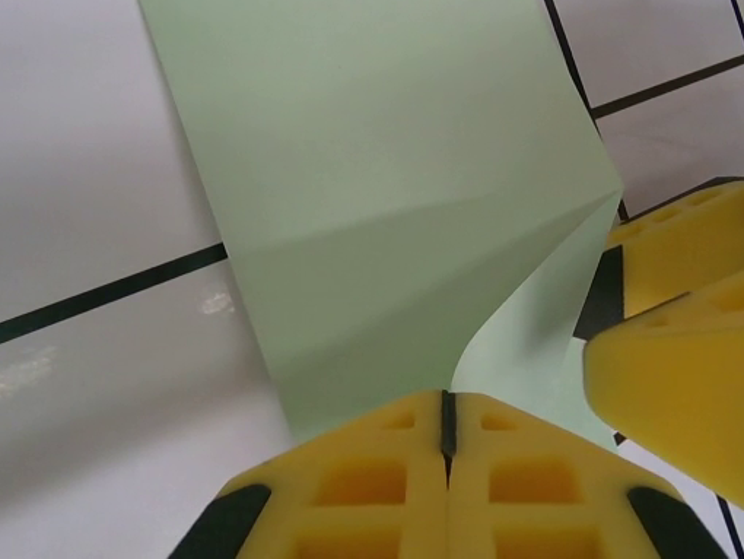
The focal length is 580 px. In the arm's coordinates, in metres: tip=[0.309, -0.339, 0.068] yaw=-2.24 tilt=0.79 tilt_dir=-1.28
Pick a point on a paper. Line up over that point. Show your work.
Paper: pixel (400, 153)
Spot straight below the gripper: (332, 381)
Gap right in the picture ~ 0.018 m
Gap up in the picture ~ 0.060 m
Picture right, in the arm's axes = (cos(yaw), sin(yaw)) = (cos(-2.24), sin(-2.24)) = (-0.620, -0.784)
Picture up, in the arm's axes = (-sin(yaw), cos(yaw)) = (0.784, -0.620)
Move = gap right * picture right + gap up * picture up = 0.018 * (-0.620, -0.784) + 0.060 * (0.784, -0.620) = (0.036, -0.051) m
New position = tip + move = (0.309, -0.339) + (0.036, -0.051) = (0.345, -0.390) m
Distance to move = sqrt(0.036**2 + (-0.051)**2) = 0.062 m
Lined up already (within 0.02 m)? 0.062 >= 0.02, so no
